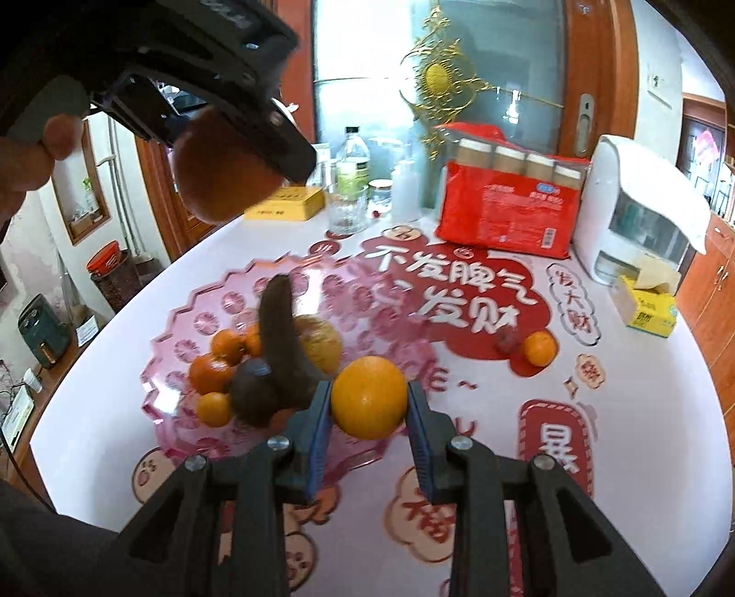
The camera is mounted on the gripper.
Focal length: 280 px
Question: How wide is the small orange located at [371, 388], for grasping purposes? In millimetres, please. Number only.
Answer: 31

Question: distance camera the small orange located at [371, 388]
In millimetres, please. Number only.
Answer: 107

